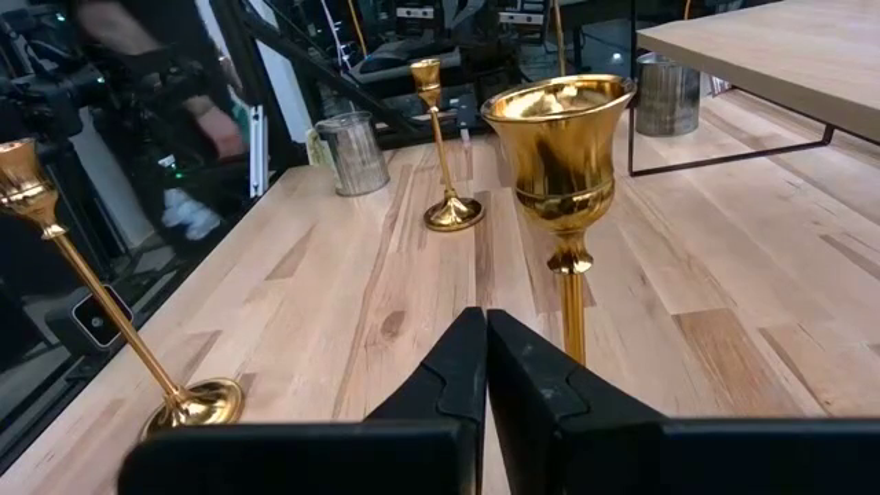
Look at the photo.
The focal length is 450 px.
How far are the pincers' tips from the brass candle stick holder at (x=206, y=403)?
(1) 0.183m (2) 0.271m
=> 2
